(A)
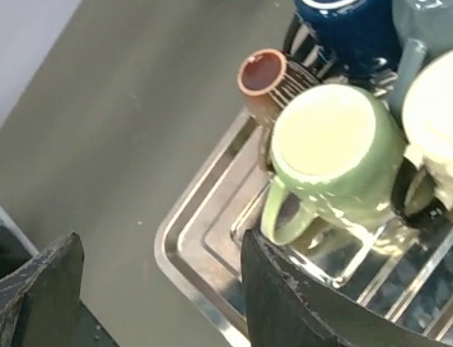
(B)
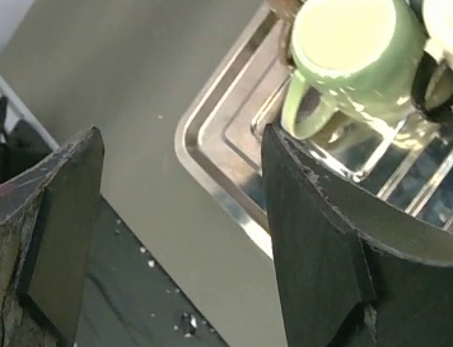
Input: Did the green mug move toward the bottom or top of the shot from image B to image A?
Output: bottom
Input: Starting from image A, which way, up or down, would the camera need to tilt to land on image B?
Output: down
